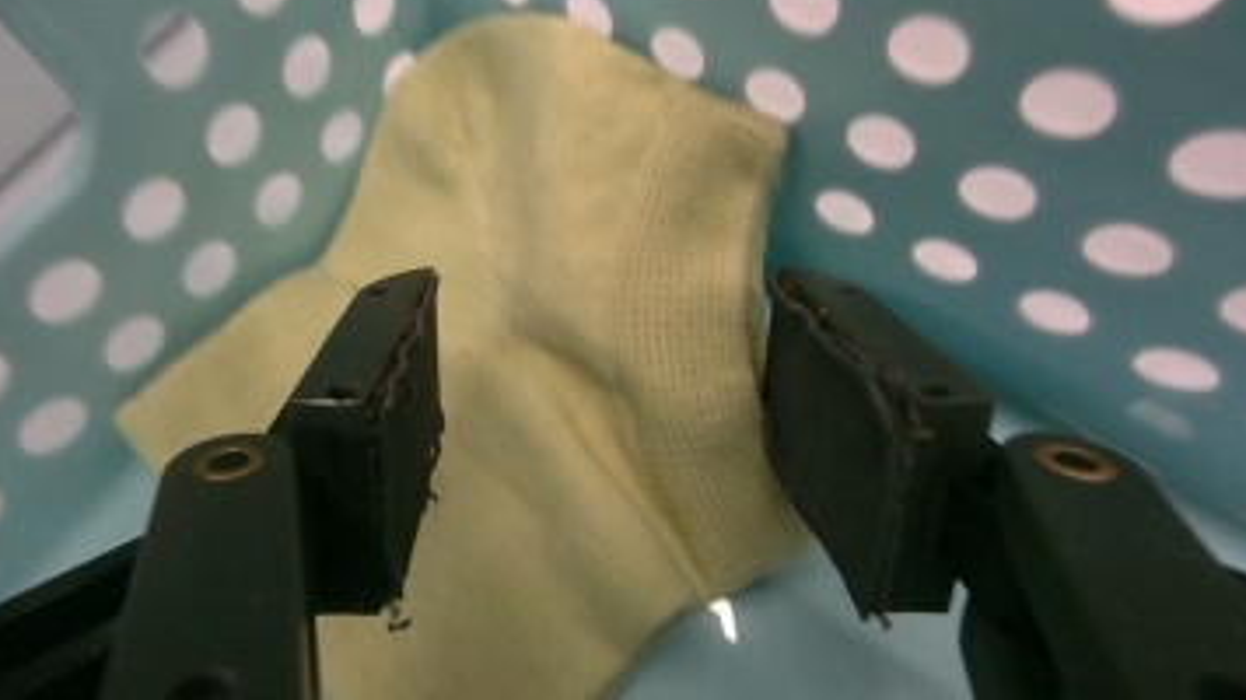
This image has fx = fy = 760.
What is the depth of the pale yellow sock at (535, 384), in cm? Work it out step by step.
Real size ≈ 8.5 cm
Opposite edges: (365, 169), (703, 597)
Size in pixels = √((703 − 365)² + (597 − 169)²) = 545 px
Distance from the camera = focal length × real size / size in pixels = 760 × 8.5 / 545 = 11.9 cm
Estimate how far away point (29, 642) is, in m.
0.06
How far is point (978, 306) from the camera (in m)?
0.11
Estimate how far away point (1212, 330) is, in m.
0.09
